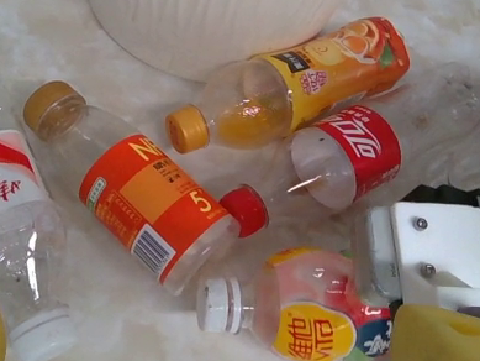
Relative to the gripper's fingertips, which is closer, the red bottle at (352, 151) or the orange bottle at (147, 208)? The orange bottle.
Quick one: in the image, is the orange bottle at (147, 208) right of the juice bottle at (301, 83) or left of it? Left.
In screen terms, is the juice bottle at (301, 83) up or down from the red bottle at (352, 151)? Up.
